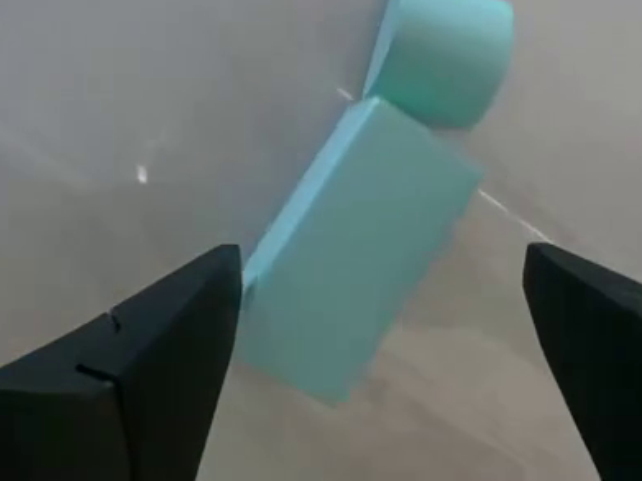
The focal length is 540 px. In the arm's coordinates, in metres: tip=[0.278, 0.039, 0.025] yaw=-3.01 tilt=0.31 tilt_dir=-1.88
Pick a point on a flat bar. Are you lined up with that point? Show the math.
Flat bar: at (350, 260)
Going straight down, the gripper lands at: (381, 252)
Error right in the picture ≈ -0.008 m
Error up in the picture ≈ -0.002 m
Picture right, in the arm's axes = (cos(yaw), sin(yaw)) = (cos(-3.01), sin(-3.01)) = (-0.991, -0.131)
Picture up, in the arm's axes = (-sin(yaw), cos(yaw)) = (0.131, -0.991)
Move = error right * picture right + error up * picture up = -0.008 * (-0.991, -0.131) + (-0.002) * (0.131, -0.991) = (0.008, 0.003) m
New position = tip + move = (0.278, 0.039) + (0.008, 0.003) = (0.286, 0.042) m
Length of the move = sqrt(0.008^2 + 0.003^2) = 0.009 m
Lined up (within 0.02 m)? 0.009 < 0.02, so yes
